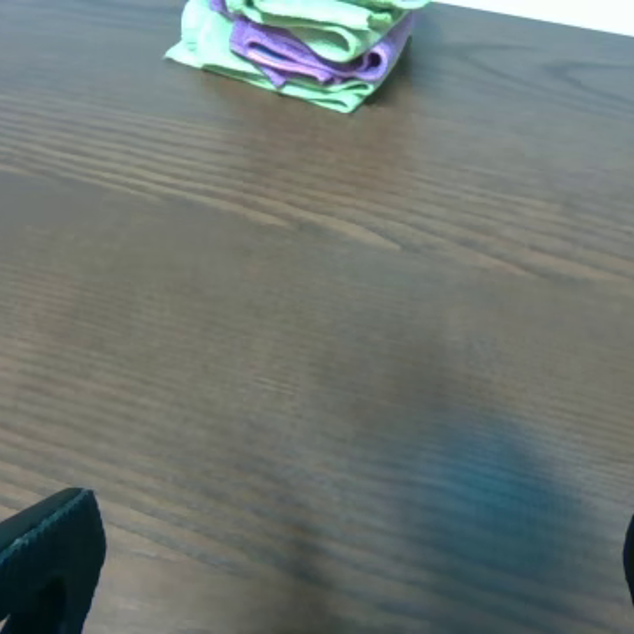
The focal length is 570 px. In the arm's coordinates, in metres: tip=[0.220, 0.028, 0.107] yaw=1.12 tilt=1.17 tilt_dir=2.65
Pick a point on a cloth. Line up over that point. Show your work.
Cloth: at (201, 51)
Where the gripper would land: below the image
Error right in the image ~ -0.107 m
Error up in the image ~ 0.382 m
Image right, in the arm's axes = (cos(yaw), sin(yaw)) = (cos(1.12), sin(1.12)) = (0.436, 0.900)
Image up, in the arm's axes = (-sin(yaw), cos(yaw)) = (-0.900, 0.436)
Move = error right * image right + error up * image up = -0.107 * (0.436, 0.900) + 0.382 * (-0.900, 0.436) = (-0.390, 0.070) m
New position = tip + move = (0.220, 0.028) + (-0.390, 0.070) = (-0.170, 0.098) m
Distance to move = sqrt((-0.390)**2 + 0.070**2) = 0.396 m
Lined up before the move (within 0.02 m)? 0.396 >= 0.02, so no
